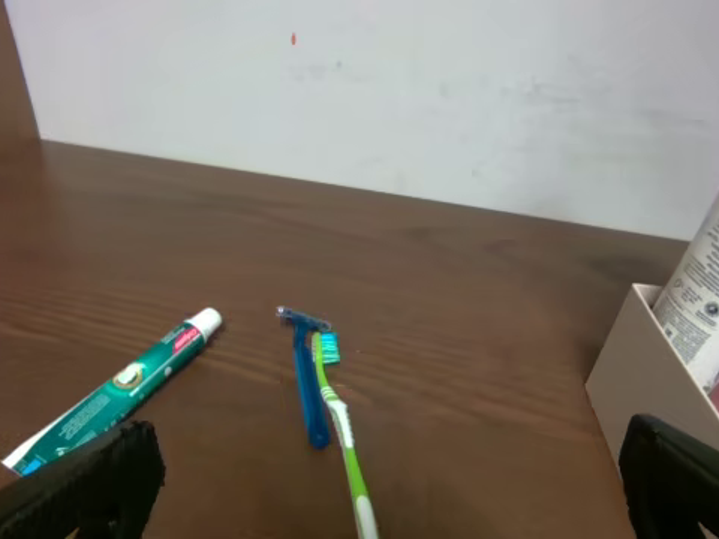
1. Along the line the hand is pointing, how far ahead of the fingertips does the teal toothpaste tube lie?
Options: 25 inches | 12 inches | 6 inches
6 inches
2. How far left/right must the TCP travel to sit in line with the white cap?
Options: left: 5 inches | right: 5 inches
left: 5 inches
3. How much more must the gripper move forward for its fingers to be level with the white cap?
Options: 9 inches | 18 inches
9 inches
